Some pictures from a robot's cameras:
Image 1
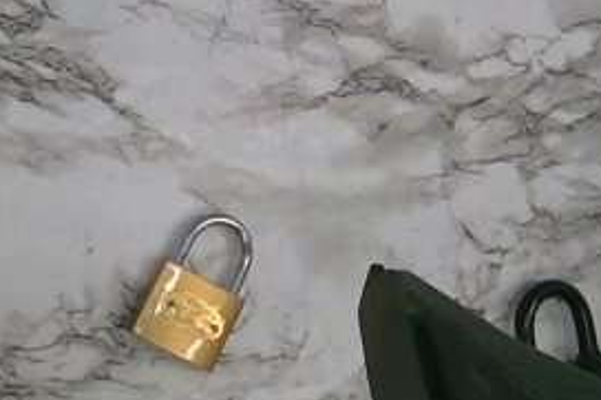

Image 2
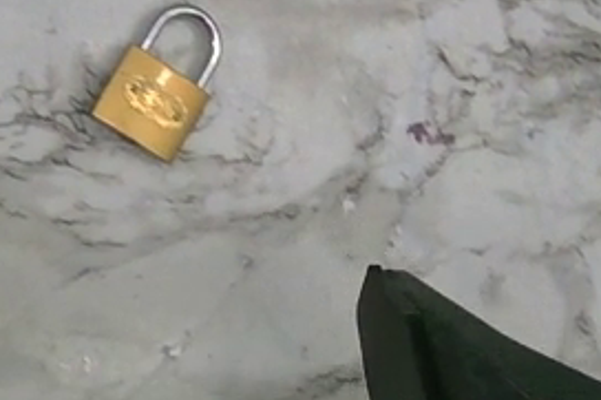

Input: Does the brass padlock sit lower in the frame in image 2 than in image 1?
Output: no
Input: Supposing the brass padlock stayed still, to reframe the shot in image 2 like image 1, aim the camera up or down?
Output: up
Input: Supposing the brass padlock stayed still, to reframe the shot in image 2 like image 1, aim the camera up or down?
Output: up
